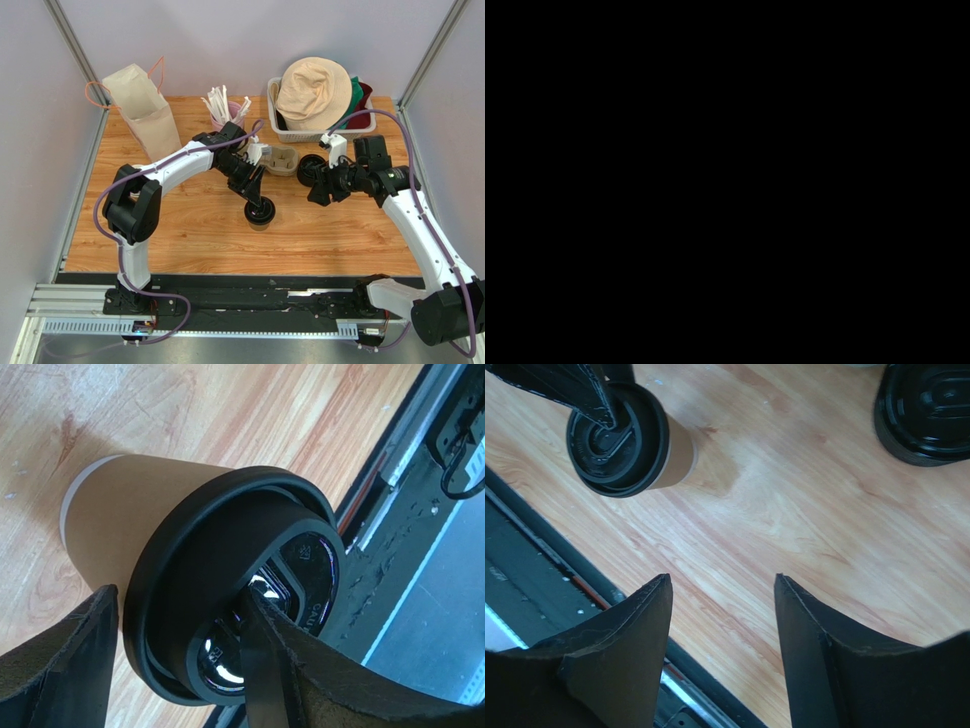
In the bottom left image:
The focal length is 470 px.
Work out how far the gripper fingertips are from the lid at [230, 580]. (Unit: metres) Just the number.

0.025

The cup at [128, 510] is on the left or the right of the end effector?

left

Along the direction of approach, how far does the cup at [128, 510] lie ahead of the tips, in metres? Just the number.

0.030

